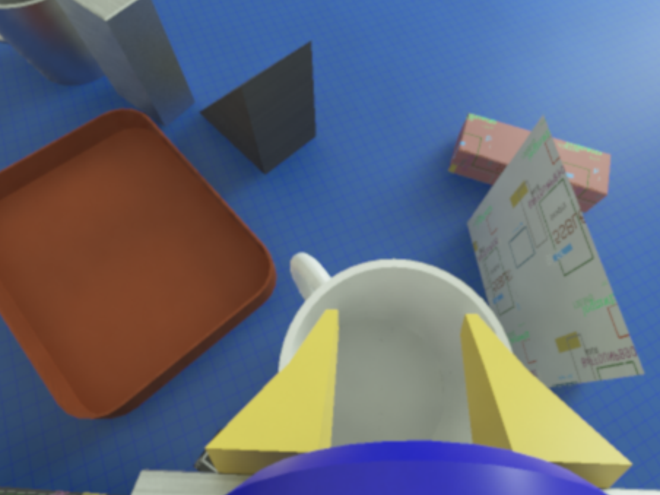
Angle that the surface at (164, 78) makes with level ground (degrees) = 90
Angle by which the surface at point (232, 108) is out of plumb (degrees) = 0
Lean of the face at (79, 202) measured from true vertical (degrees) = 90
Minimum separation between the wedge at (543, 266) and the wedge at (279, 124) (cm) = 14
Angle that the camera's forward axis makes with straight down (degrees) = 22
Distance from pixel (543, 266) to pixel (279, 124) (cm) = 19
